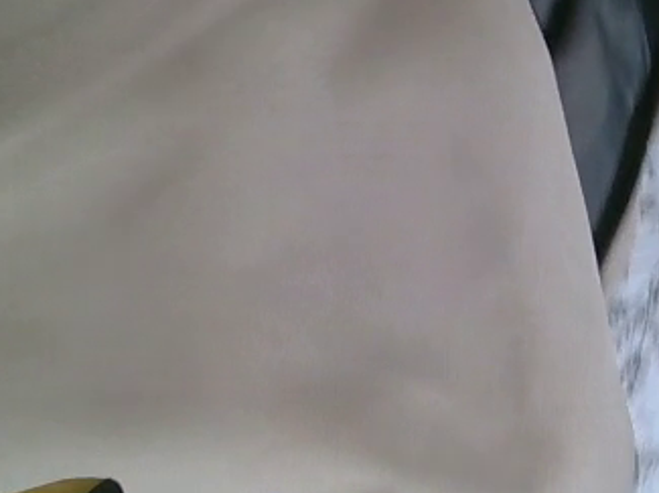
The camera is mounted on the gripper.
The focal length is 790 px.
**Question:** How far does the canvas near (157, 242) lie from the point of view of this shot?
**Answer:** Approximately 200 millimeters.

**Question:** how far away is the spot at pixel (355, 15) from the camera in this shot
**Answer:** Somewhere near 211 millimeters.

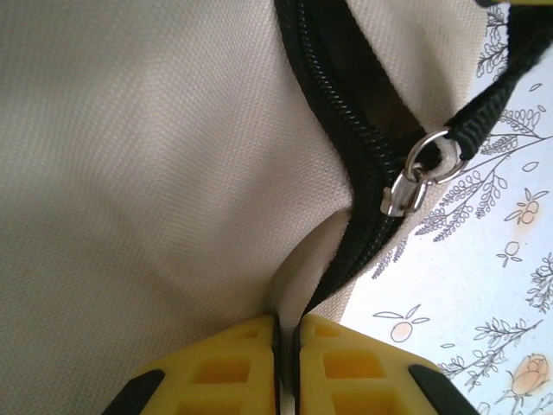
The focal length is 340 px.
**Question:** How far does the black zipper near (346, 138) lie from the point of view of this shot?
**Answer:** Approximately 90 millimeters.

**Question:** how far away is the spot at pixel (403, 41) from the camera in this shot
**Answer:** Somewhere near 86 millimeters.

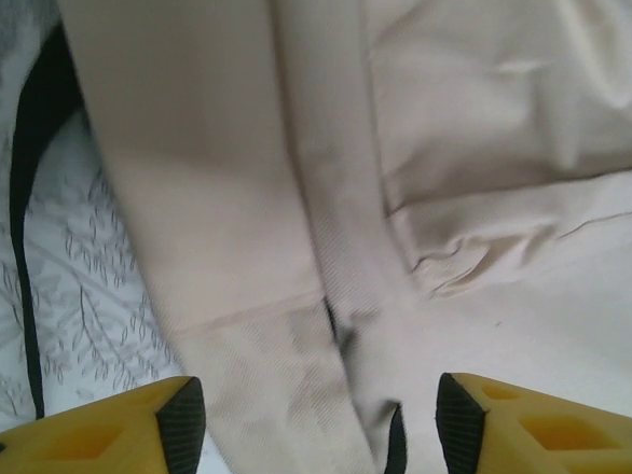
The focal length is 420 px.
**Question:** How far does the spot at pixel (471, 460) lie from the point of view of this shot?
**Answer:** Approximately 76 millimeters.

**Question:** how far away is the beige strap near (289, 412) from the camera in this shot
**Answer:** Somewhere near 149 millimeters.

